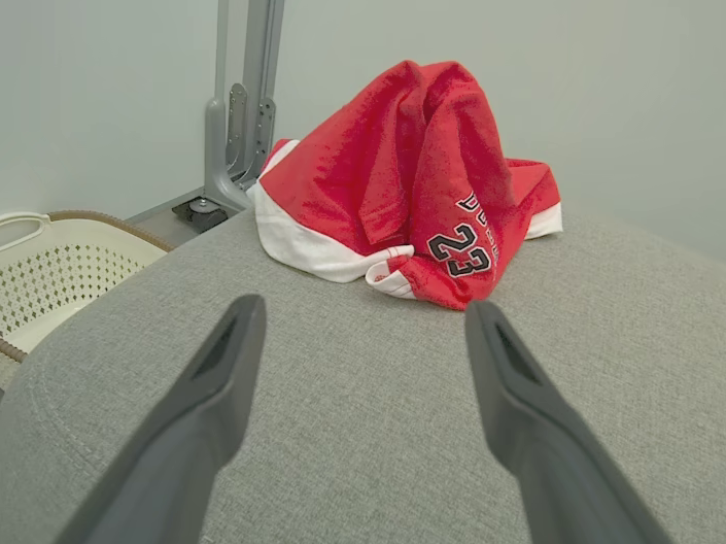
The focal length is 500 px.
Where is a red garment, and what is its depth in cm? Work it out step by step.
Pixel: (411, 181)
Endpoints: (316, 275), (496, 125)
Apparent size = sqrt((496 - 316)^2 + (275 - 125)^2) = 234 px
True size: about 14.5 cm
Depth = focal length * true size / apparent size = 500 * 14.5 / 234 = 31.0 cm
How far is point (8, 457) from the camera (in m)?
0.239
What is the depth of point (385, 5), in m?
0.786
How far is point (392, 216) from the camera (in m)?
0.323
